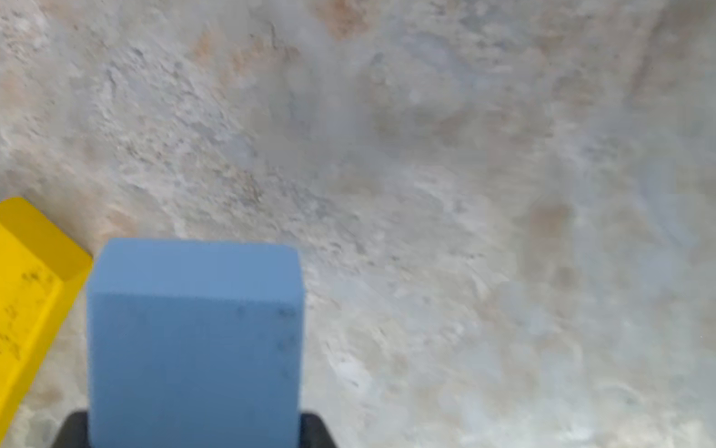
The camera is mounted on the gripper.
The distance between the lens and the point at 189,188 is 15.2 cm.
The estimated depth of the point at 688,74 from the camera is 12.9 cm.
The point at 136,373 sits 8.5 cm from the camera.
From where the picture was taken, the point at 101,339 is about 8.3 cm away.
Relative to the camera, the point at 333,174 sits at a depth of 14.5 cm.
